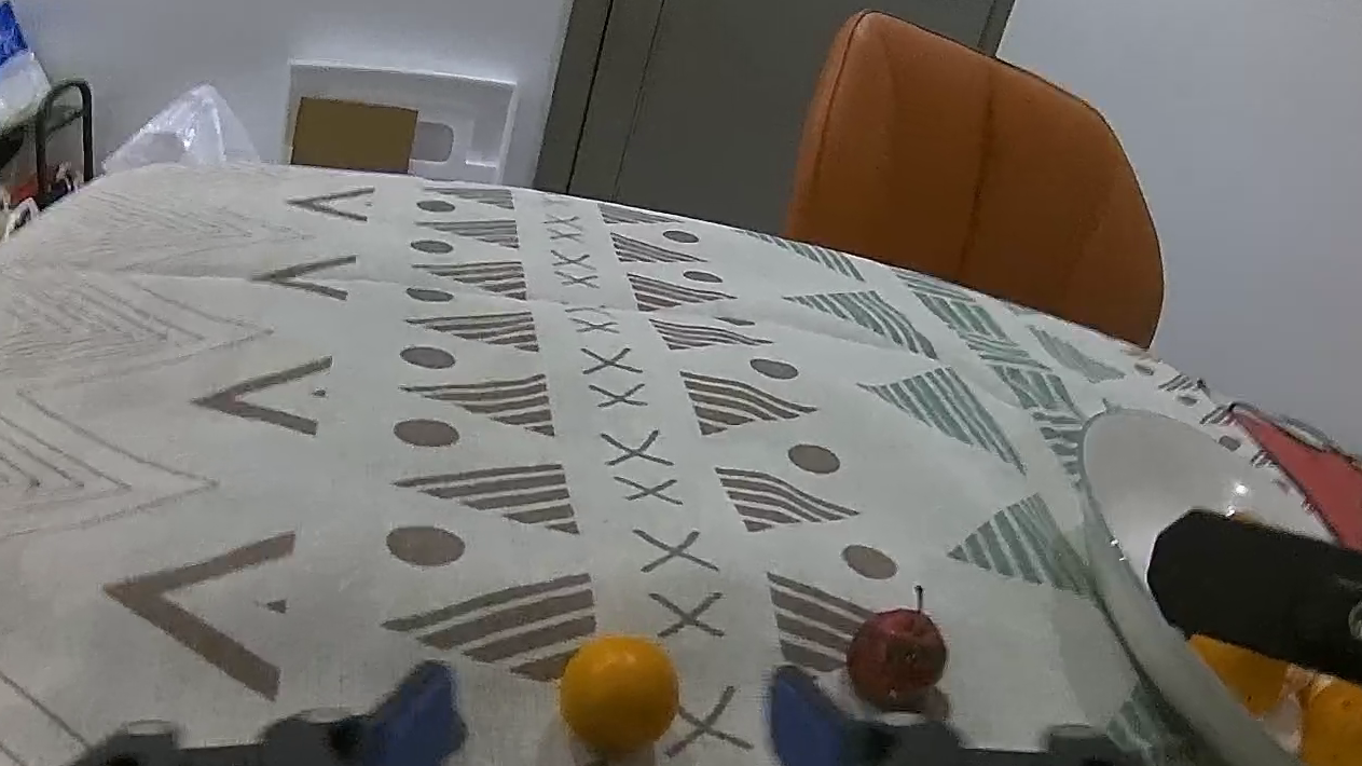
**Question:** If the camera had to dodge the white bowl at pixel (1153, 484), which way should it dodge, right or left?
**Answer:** left

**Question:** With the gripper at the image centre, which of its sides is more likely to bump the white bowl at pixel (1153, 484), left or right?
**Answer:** right

